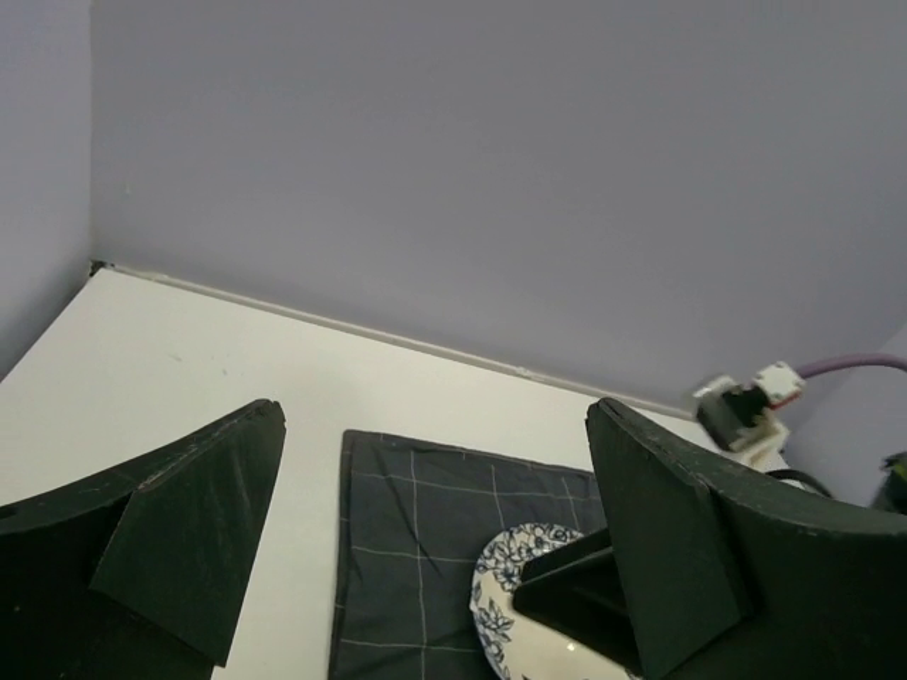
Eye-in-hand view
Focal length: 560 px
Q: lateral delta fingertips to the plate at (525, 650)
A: Right: 6.6 cm.
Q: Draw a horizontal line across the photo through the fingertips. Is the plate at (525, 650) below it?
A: Yes.
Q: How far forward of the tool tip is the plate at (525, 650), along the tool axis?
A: Roughly 1.7 cm.
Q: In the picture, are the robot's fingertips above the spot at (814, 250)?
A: No.
